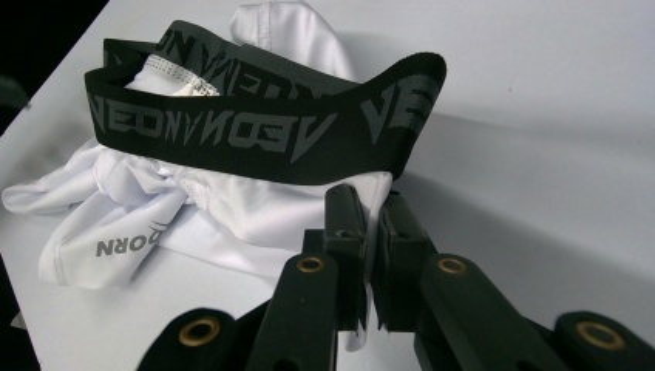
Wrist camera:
i need the depth for pixel (36, 274)
Measure in centimetres. 27.6 centimeters.
Does pixel (558, 180) sit beyond the 20 centimeters mark from the camera? Return a boolean. False
Please determine whether pixel (539, 53) is closer to the camera than pixel (70, 275). Return a boolean. True
How far away from the viewer does pixel (169, 262) sit, in centimetres? 20.4 centimeters.
Please report the distance between the lens and pixel (373, 50). Measure in centimetres. 19.4 centimeters.
